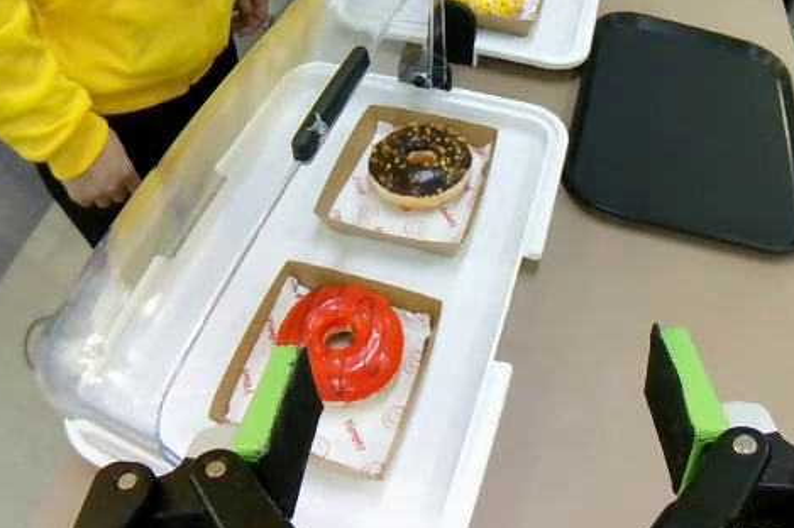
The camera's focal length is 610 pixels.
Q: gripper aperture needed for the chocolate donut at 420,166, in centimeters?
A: Around 9.3 centimeters, I'd say.
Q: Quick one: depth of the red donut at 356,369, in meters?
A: Approximately 0.408 meters.
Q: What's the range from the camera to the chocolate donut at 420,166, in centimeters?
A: Its depth is about 54.3 centimeters.
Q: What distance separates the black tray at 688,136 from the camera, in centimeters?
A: 62.1 centimeters from the camera.
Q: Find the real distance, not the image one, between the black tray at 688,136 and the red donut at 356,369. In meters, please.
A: Straight line: 0.427 meters.
